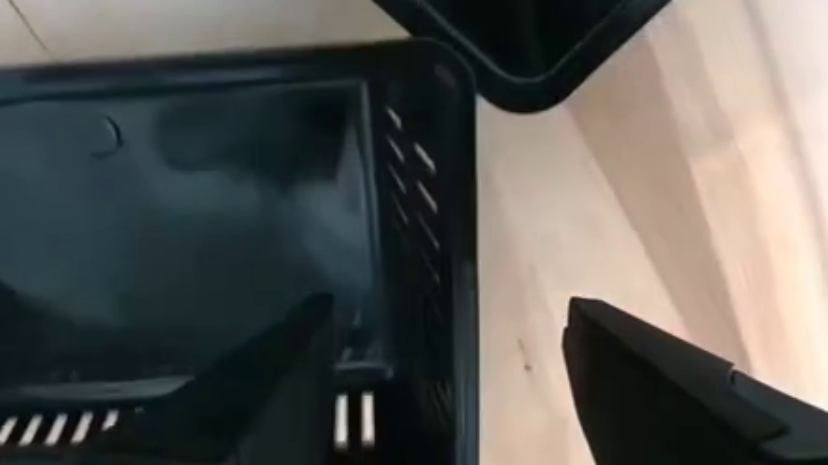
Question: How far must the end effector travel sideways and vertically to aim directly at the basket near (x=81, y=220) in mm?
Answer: left 89 mm and up 1 mm

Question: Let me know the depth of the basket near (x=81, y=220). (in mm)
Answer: 149 mm

